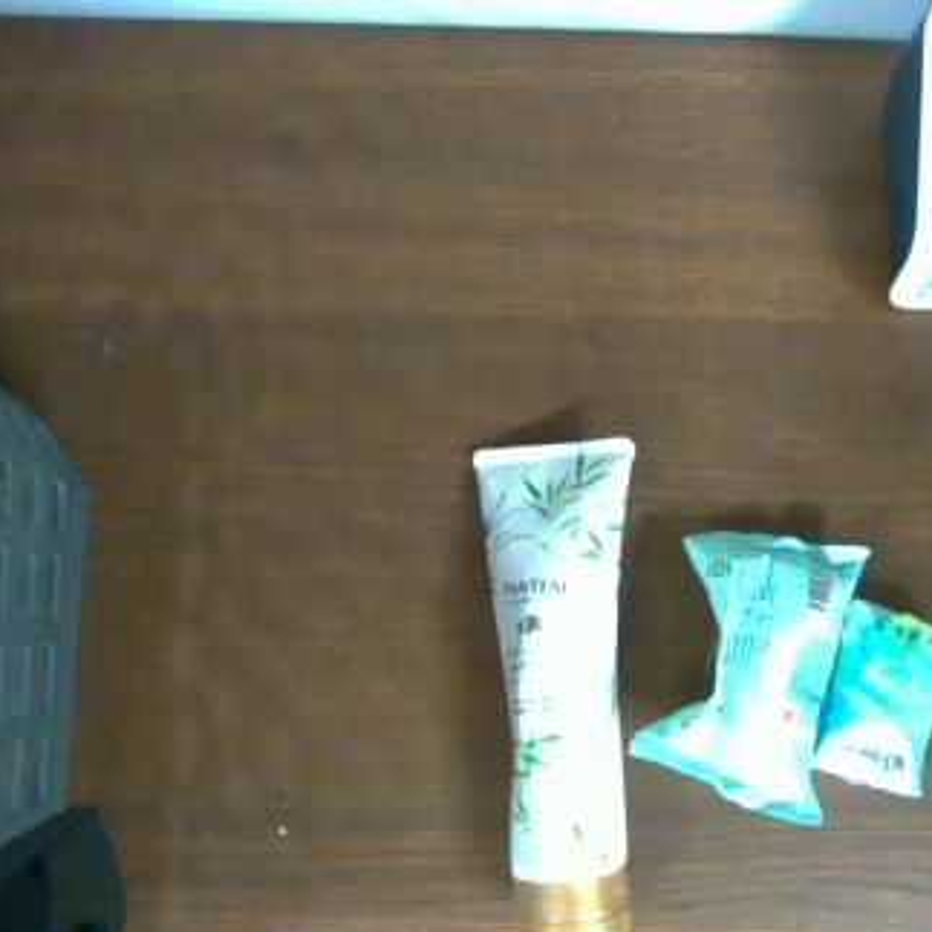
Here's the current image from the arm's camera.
Query: A hand sweeping in sideways from the left side of the frame would come level with which one first, the gold cap at x=572, y=913 or the teal pouch at x=734, y=740?
Result: the gold cap
Query: Reading across the image the way English is read, which one comes earlier, the gold cap at x=572, y=913 or the teal pouch at x=734, y=740?
Result: the gold cap
